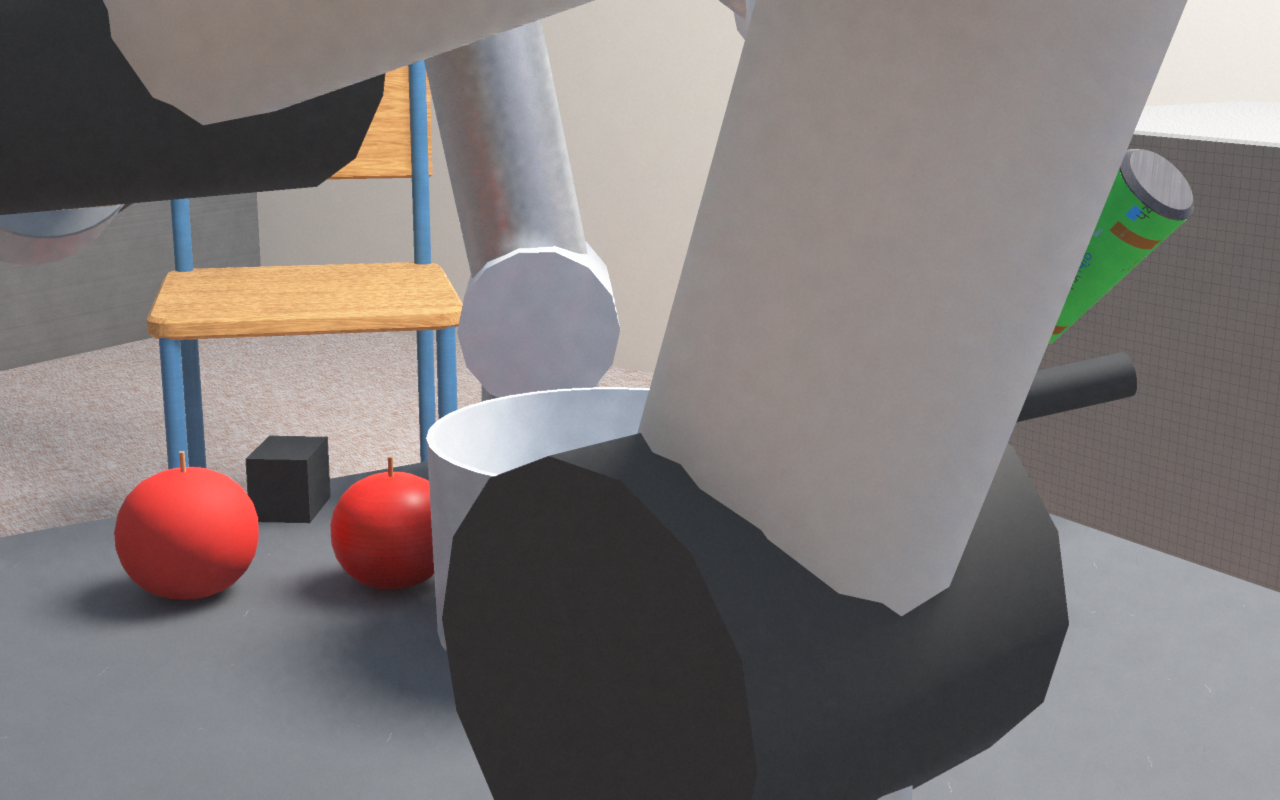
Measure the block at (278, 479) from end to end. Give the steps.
Actual size ≈ 5.0 cm
Edges: (247, 479), (329, 479)
Apparent size = 329 − 247 = 82 px
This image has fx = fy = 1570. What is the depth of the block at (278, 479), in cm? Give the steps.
Distance from the camera = focal length × actual size ÷ apparent size = 1570 × 5.0 ÷ 82 = 95.7 cm
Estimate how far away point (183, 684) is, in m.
0.681
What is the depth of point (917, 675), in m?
0.329
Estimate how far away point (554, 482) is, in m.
0.326
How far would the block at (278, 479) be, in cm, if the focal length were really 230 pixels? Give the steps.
Distance from the camera = focal length × actual size ÷ apparent size = 230 × 5.0 ÷ 82 = 14.0 cm
